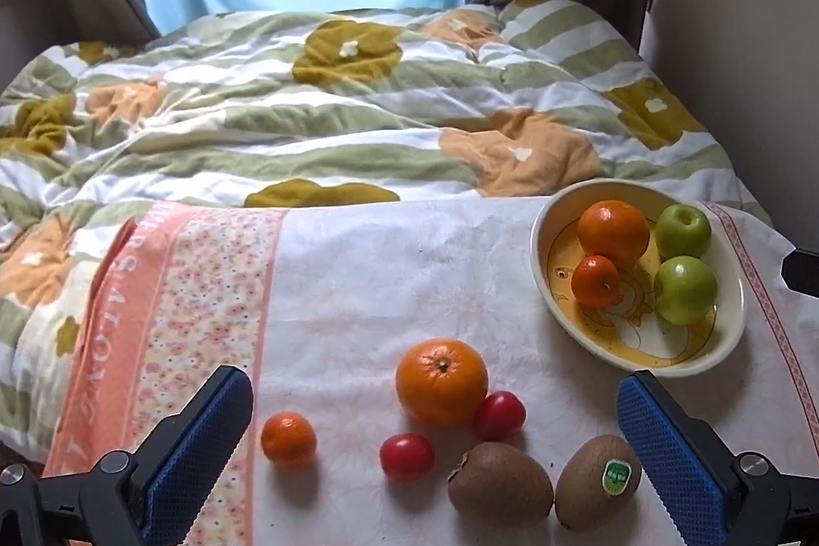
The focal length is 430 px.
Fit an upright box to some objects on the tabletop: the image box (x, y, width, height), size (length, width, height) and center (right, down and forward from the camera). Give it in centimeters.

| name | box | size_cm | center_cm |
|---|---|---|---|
| brown kiwi | [447, 442, 106, 88] | [6.1, 4.4, 4.0] | [5.2, 13.2, 22.8] |

